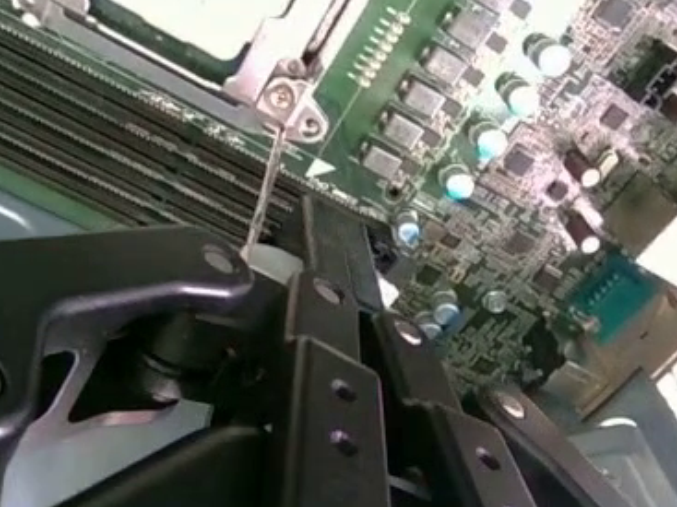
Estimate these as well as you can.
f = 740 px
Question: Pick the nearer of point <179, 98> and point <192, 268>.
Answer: Point <192, 268>

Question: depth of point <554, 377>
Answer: Roughly 229 millimetres

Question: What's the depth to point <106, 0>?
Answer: Roughly 185 millimetres

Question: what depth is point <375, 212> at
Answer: Roughly 225 millimetres

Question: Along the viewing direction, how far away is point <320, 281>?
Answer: Roughly 122 millimetres

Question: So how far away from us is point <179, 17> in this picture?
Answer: Roughly 186 millimetres

